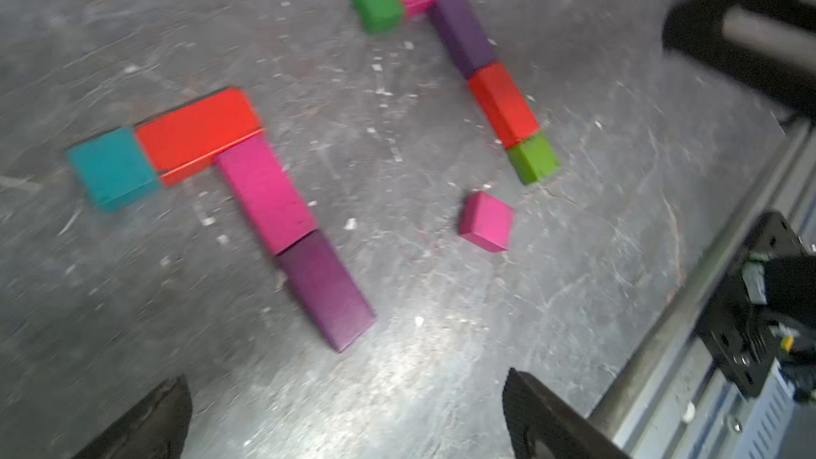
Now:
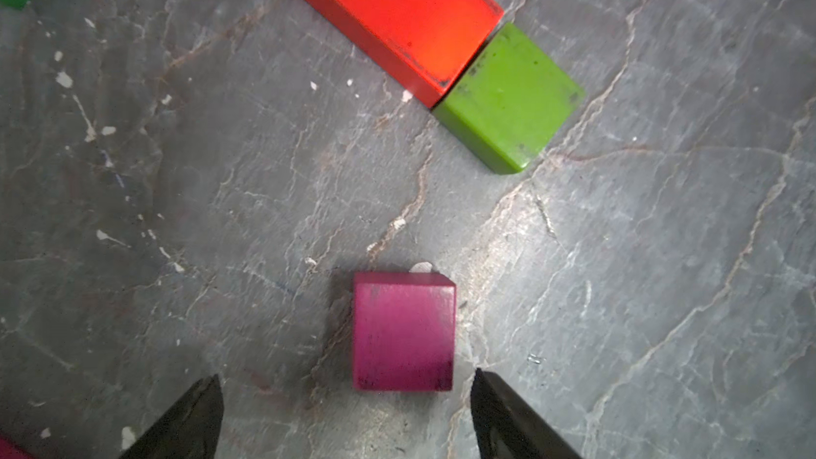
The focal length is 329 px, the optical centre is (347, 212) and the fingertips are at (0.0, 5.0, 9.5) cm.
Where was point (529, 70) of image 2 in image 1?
[546, 149]
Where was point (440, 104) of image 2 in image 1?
[515, 146]
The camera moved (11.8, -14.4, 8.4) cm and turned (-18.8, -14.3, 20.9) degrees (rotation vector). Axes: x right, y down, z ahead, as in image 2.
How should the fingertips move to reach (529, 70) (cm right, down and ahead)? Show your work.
In image 1: (546, 149)
Lens distortion: small
Corrected for the turn = (546, 149) rotated by (18.8, 14.3, -20.9) degrees = (659, -128)
Parallax in y = -128 - 70 = -198 px
Pixels from centre = -128 - 212 = -340 px
Depth = (focal length × move down - pixels from centre × move ahead) / parallax = (329 × (-14.4) - (-340) × 8.4) / (-198) = (-4737.6 - (-2856)) / (-198) = -1881.6 / (-198) = 9.5 cm
Right of the camera ≈ 5.3 cm
Down from the camera ≈ -3.8 cm
From the fingertips = (right, down, depth) - fingertips = (5.3, -3.8, 9.5) - (0.0, 5.0, 9.5) = (5.3, -8.8, 0.0) cm
Is that point where the fingertips would close? no
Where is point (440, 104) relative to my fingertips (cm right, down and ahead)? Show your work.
In image 1: (515, 146)
Lens distortion: small
Corrected for the turn = (515, 146) rotated by (18.8, 14.3, -20.9) degrees = (607, -107)
Parallax in y = -107 - 104 = -211 px
Pixels from centre = -107 - 212 = -319 px
Depth = (focal length × move down - pixels from centre × move ahead) / parallax = (329 × (-14.4) - (-319) × 8.4) / (-211) = (-4737.6 - (-2679.6)) / (-211) = -2058 / (-211) = 9.8 cm
Right of the camera ≈ 2.8 cm
Down from the camera ≈ -3.0 cm
From the fingertips = (right, down, depth) - fingertips = (2.8, -3.0, 9.8) - (0.0, 5.0, 9.5) = (2.8, -8.0, 0.3) cm
Is that point where the fingertips would close? no
